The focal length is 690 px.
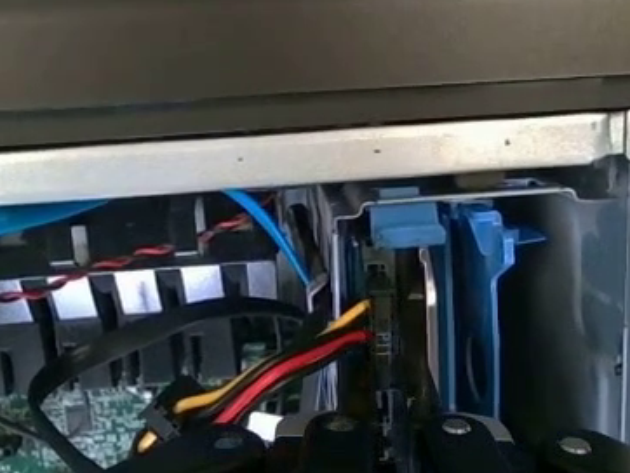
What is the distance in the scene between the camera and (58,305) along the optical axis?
0.221 meters

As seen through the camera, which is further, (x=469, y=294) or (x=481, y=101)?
(x=469, y=294)

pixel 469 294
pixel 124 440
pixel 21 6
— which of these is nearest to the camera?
pixel 21 6

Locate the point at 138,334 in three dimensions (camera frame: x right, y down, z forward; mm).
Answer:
(-57, 31, 224)

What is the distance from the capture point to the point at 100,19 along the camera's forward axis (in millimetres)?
133

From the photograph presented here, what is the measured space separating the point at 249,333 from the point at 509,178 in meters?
0.105

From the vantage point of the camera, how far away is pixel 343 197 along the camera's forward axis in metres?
0.174

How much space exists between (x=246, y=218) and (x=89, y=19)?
0.296 feet

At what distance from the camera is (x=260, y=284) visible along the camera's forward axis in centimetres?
22.2

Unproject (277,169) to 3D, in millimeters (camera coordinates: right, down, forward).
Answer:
(-8, -14, 142)

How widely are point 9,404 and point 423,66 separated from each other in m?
0.260

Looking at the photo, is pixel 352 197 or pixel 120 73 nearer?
pixel 120 73

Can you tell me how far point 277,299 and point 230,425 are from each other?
4.58 inches

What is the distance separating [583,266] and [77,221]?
14.8cm

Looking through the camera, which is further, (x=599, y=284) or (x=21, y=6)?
(x=599, y=284)

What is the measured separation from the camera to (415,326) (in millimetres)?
173

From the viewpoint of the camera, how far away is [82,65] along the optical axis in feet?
0.438

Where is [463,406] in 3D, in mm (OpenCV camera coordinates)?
(46, 53, 217)

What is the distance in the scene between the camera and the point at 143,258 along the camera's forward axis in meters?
0.206

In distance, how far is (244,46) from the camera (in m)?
0.135

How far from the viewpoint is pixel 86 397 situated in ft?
1.024

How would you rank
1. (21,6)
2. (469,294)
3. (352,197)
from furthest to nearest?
(469,294) > (352,197) > (21,6)

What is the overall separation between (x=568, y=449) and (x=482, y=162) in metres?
0.063
